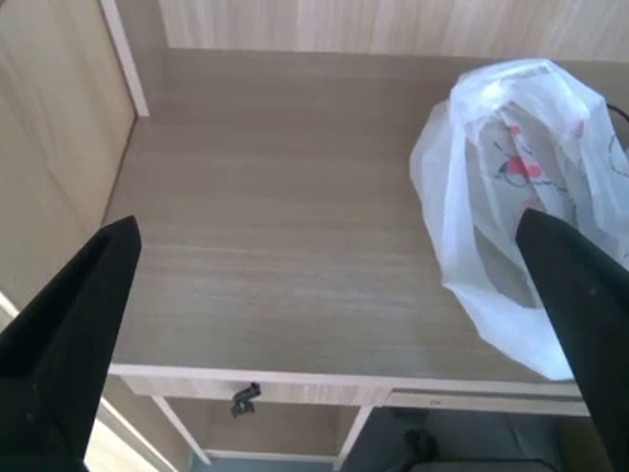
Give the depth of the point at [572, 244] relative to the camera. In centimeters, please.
11 cm.

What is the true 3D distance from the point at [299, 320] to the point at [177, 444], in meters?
0.54 m.

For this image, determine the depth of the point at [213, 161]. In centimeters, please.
57 cm.

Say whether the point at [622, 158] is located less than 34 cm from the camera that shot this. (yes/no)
No.

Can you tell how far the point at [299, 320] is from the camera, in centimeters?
46 cm.

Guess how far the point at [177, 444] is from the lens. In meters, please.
0.86 m.

